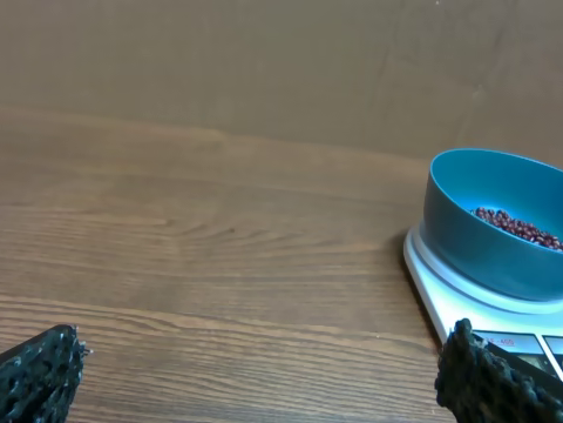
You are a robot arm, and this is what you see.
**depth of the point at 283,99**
579 millimetres

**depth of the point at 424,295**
334 millimetres

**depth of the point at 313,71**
555 millimetres

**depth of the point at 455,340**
97 millimetres

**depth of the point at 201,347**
275 millimetres

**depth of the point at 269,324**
302 millimetres

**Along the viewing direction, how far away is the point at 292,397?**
255 millimetres

